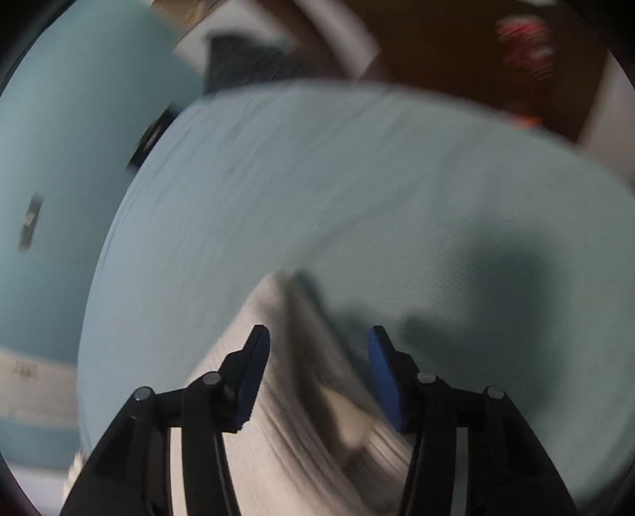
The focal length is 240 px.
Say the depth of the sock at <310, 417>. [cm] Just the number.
12.7
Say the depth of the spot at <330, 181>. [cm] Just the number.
19.3
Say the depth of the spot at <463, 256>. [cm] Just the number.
13.3
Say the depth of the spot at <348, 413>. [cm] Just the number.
12.1
